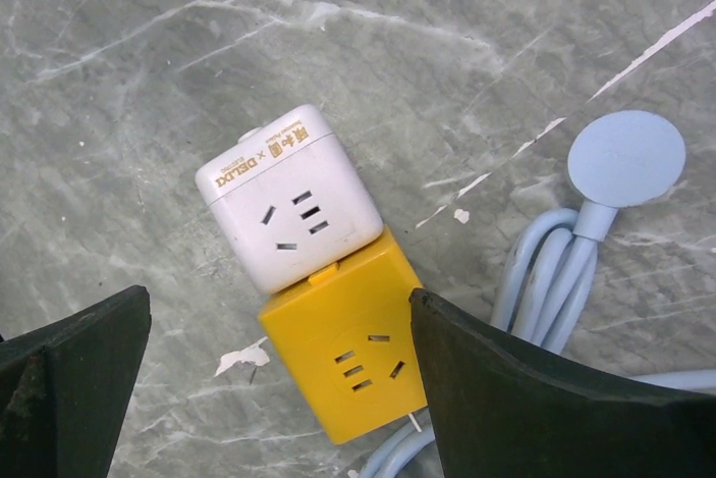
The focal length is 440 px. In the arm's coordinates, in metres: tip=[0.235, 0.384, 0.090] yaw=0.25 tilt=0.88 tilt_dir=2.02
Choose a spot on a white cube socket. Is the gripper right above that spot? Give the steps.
White cube socket: pixel (282, 189)
Where the gripper would land: (289, 292)
Error right in the image ≈ -0.004 m
Error up in the image ≈ 0.038 m
Image right, in the arm's axes = (cos(yaw), sin(yaw)) = (cos(0.25), sin(0.25)) = (0.969, 0.247)
Image up, in the arm's axes = (-sin(yaw), cos(yaw)) = (-0.247, 0.969)
Move = error right * image right + error up * image up = -0.004 * (0.969, 0.247) + 0.038 * (-0.247, 0.969) = (-0.013, 0.036) m
New position = tip + move = (0.235, 0.384) + (-0.013, 0.036) = (0.222, 0.420) m
Length of the move = sqrt((-0.013)^2 + 0.036^2) = 0.038 m
Lined up (within 0.02 m)? 0.038 >= 0.02, so no
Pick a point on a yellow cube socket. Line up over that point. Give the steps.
Yellow cube socket: pixel (336, 318)
Where the gripper would land: (289, 292)
Error right in the image ≈ 0.017 m
Error up in the image ≈ -0.010 m
Image right, in the arm's axes = (cos(yaw), sin(yaw)) = (cos(0.25), sin(0.25)) = (0.969, 0.247)
Image up, in the arm's axes = (-sin(yaw), cos(yaw)) = (-0.247, 0.969)
Move = error right * image right + error up * image up = 0.017 * (0.969, 0.247) + (-0.010) * (-0.247, 0.969) = (0.019, -0.005) m
New position = tip + move = (0.235, 0.384) + (0.019, -0.005) = (0.254, 0.379) m
Length of the move = sqrt(0.019^2 + (-0.005)^2) = 0.01965 m
Lined up already (within 0.02 m)? 0.01965 < 0.02, so yes
